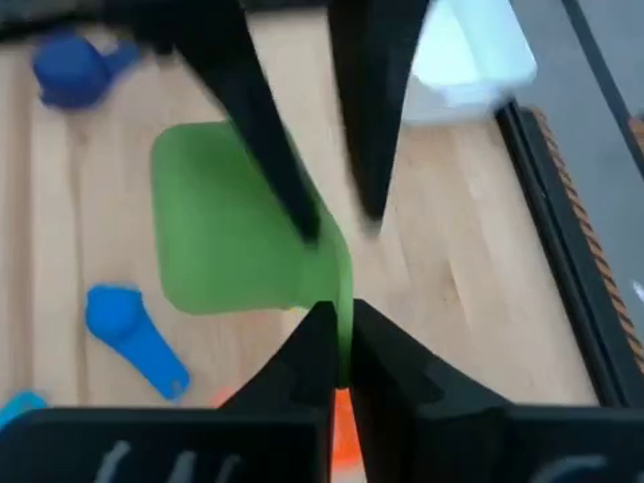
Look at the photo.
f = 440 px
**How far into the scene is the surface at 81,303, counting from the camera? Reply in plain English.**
The distance between the lens and the surface at 81,303 is 40.2 centimeters.

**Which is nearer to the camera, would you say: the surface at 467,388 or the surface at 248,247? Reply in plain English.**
In the comparison between the surface at 467,388 and the surface at 248,247, the closer to the camera is the surface at 467,388.

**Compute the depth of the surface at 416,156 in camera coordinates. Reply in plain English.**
The camera's distance to the surface at 416,156 comes out to 50.9 centimeters.

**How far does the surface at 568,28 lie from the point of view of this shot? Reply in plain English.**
The estimated depth of the surface at 568,28 from the camera is 178.9 centimeters.

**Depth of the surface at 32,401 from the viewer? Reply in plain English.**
The camera's distance to the surface at 32,401 comes out to 35.3 centimeters.

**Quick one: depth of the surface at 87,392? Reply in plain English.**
The z-distance from the camera to the surface at 87,392 is 37.9 centimeters.

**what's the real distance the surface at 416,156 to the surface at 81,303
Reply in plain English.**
A straight line from the surface at 416,156 to the surface at 81,303 would be 39.0 centimeters long.

